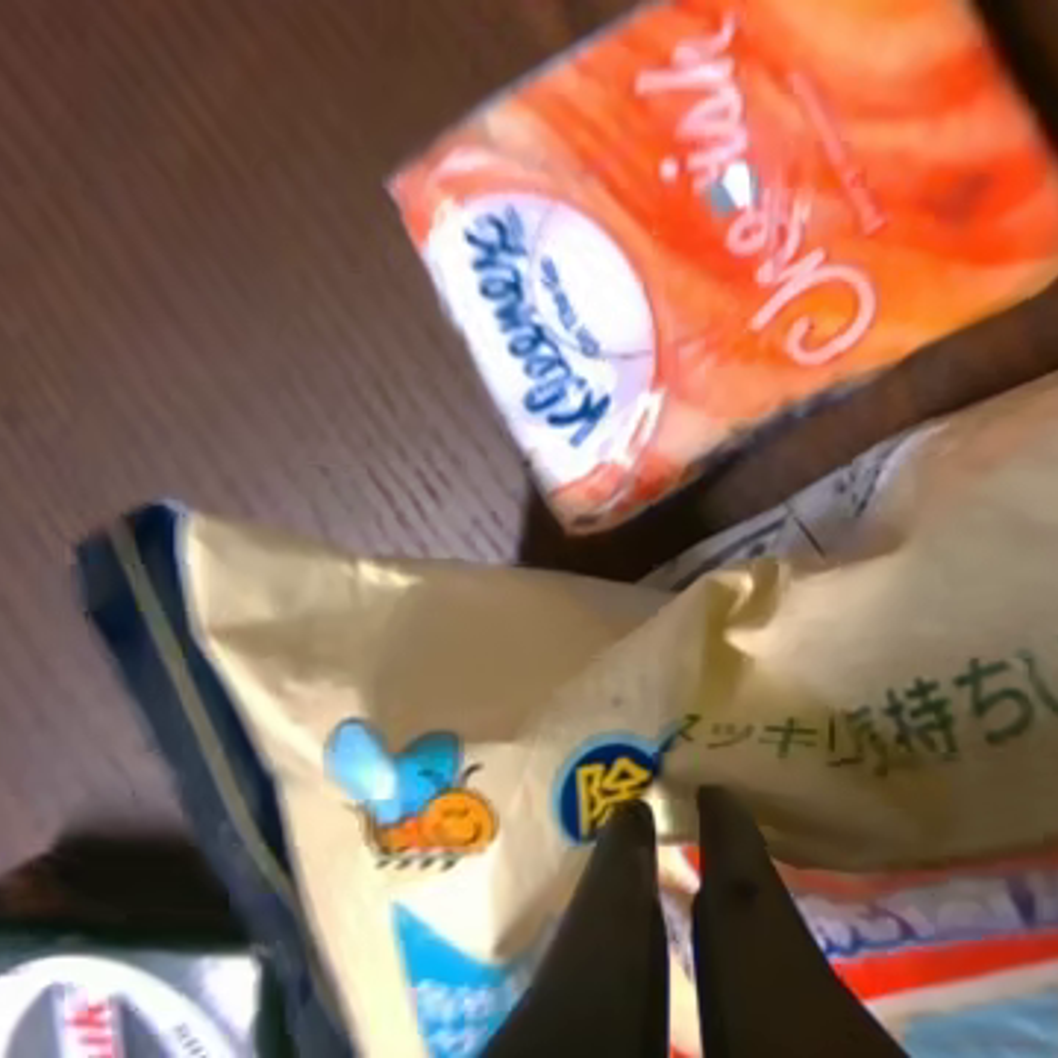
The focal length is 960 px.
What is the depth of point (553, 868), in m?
0.09
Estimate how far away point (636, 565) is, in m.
0.14
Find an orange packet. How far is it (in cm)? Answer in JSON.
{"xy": [759, 192], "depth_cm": 10.8}
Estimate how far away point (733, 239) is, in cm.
10.9
